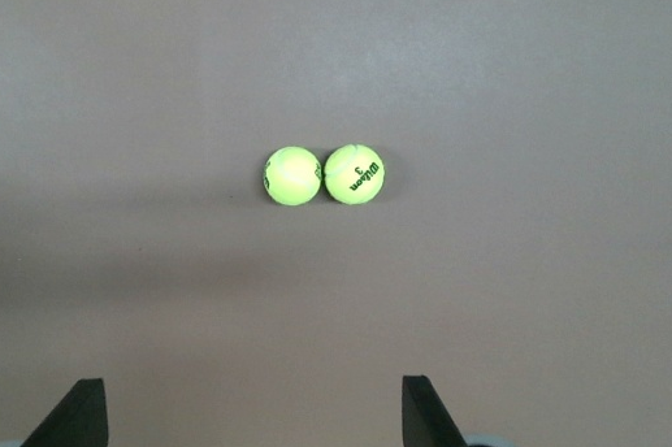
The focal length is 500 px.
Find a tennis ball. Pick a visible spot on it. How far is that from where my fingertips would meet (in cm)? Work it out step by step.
Where the fingertips would meet: at (254, 386), depth ≈ 16.4 cm
Tennis ball: at (291, 169), depth ≈ 55.7 cm
Ahead = object depth - fingertip depth = 55.7 - 16.4 = 39.3 cm
Right of the fingertips ≈ 1.5 cm
Down from the fingertips ≈ -9.7 cm
Total distance = √(ahead² + right² + down²) = √(39.3² + 1.5² + (-9.7)²) = 40.5 cm
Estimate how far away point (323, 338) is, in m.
0.655
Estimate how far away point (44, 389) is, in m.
0.682
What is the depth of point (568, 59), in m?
0.582
